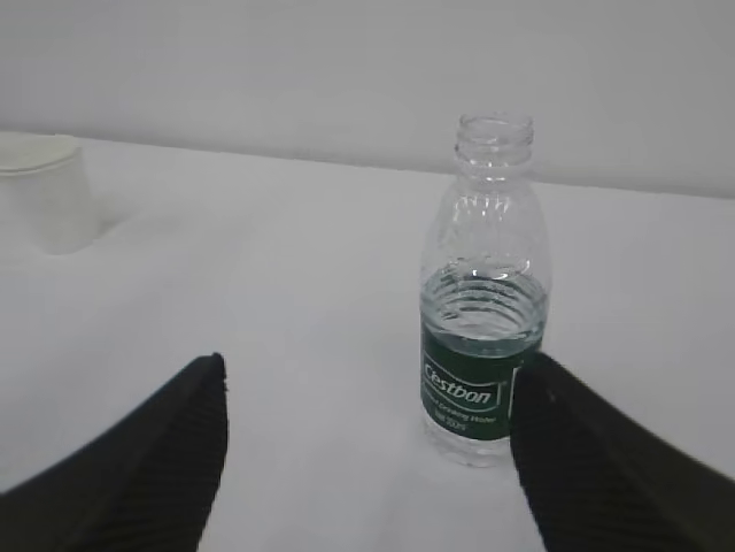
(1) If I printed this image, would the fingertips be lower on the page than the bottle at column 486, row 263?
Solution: yes
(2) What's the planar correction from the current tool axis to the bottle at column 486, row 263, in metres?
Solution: right 0.053m; down 0.028m
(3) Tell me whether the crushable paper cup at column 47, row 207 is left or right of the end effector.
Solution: left
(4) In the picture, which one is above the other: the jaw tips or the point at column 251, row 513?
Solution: the jaw tips
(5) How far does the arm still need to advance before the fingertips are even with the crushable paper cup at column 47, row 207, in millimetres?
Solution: 343mm
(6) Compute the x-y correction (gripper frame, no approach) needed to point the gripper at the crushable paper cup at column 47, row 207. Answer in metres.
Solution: left 0.251m; down 0.082m
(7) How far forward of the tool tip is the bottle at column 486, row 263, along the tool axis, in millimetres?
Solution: 113mm
